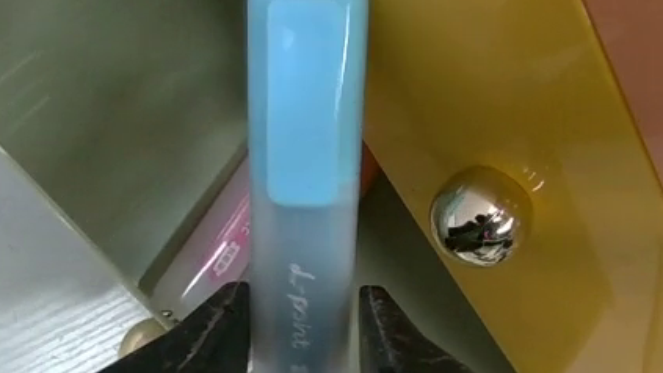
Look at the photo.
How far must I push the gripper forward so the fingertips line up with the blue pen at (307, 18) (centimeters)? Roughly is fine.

2

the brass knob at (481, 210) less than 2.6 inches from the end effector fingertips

yes

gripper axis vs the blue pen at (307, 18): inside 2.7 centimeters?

no

